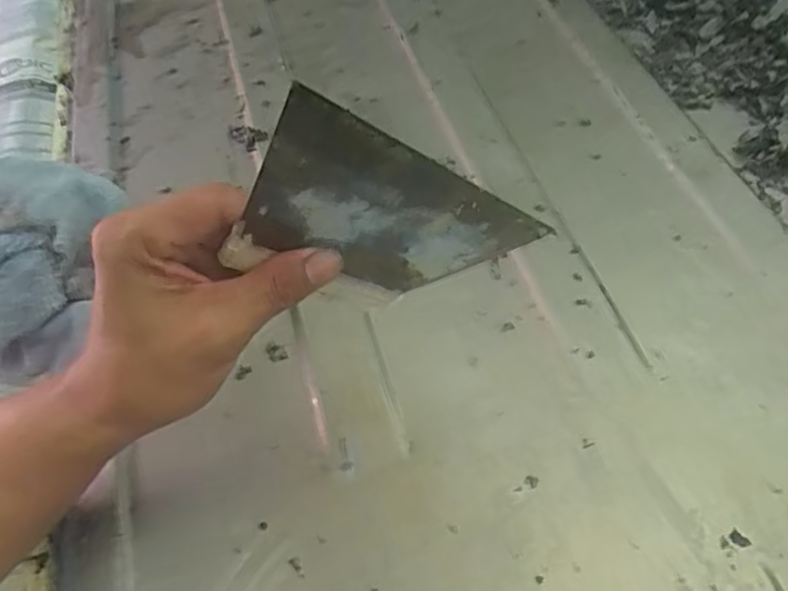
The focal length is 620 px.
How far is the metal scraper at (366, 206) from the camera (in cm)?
27.4
